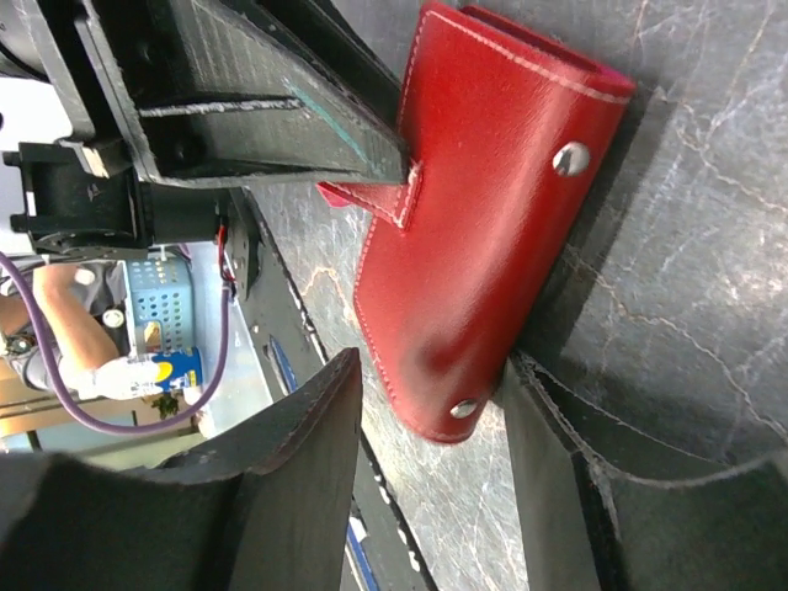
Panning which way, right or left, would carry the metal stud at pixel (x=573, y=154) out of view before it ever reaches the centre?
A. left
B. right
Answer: A.
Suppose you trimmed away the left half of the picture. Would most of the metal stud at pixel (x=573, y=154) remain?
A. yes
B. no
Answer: A.
